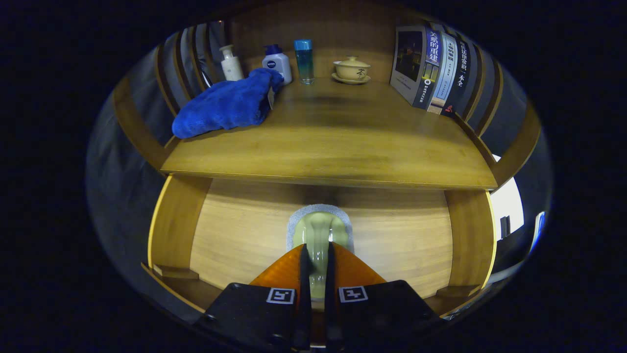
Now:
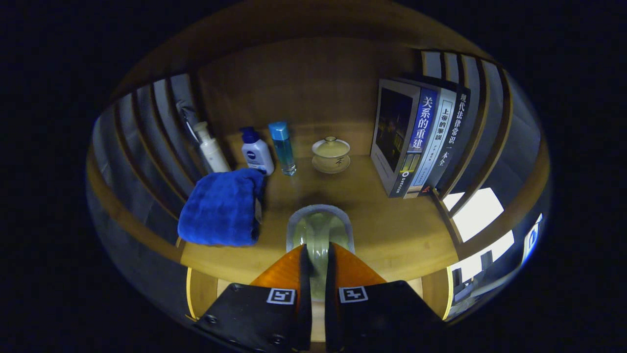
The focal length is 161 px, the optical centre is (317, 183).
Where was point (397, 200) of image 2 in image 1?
[421, 111]
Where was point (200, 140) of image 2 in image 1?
[222, 57]
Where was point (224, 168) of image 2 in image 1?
[239, 78]
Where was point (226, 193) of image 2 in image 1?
[239, 85]
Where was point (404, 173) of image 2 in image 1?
[426, 81]
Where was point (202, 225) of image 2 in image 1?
[203, 108]
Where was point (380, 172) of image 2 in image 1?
[401, 90]
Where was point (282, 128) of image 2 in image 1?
[307, 41]
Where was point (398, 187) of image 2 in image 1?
[421, 95]
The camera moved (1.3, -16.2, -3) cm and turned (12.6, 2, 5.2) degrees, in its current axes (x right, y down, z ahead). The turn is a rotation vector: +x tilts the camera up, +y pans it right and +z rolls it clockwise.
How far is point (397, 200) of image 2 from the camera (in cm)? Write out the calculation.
Match in image 1: (421, 111)
Lens distortion: too large to triangulate
Estimated depth ≈ 30.3 cm
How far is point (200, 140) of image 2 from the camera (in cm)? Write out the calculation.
Match in image 1: (222, 57)
Lens distortion: too large to triangulate
Estimated depth ≈ 30.5 cm
